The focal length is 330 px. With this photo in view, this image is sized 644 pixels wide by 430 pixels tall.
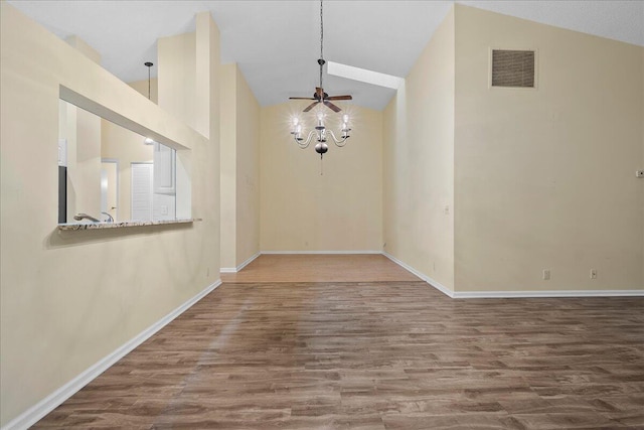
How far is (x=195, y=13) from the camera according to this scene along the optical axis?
15.3 ft

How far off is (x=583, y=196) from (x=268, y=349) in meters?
4.59

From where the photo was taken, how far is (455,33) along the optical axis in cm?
436

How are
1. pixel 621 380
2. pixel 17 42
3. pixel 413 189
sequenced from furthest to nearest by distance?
1. pixel 413 189
2. pixel 621 380
3. pixel 17 42

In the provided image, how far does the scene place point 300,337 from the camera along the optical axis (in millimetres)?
3016

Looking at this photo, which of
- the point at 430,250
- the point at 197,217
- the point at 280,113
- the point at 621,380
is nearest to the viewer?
the point at 621,380

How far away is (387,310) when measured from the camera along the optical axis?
3.83 meters

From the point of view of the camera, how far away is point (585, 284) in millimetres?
4516

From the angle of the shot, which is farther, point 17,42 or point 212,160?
point 212,160

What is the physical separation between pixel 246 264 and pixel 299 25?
4801mm

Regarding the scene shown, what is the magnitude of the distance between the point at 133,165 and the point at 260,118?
141 inches

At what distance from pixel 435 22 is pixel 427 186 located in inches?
96.2

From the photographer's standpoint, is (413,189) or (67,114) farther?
(413,189)

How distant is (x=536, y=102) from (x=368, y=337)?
3.90 meters

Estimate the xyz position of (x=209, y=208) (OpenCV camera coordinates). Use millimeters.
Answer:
(-1656, -89, 4848)

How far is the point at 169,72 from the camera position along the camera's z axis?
5098mm

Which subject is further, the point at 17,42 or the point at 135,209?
the point at 135,209

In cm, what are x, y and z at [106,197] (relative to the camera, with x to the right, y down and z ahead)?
(-470, -37, 716)

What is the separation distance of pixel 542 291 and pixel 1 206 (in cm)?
550

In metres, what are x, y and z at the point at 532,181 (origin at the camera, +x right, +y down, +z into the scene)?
(2.86, -0.45, 4.45)

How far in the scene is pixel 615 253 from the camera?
4520 millimetres

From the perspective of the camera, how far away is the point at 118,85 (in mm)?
2686

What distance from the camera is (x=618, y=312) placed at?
3.75m
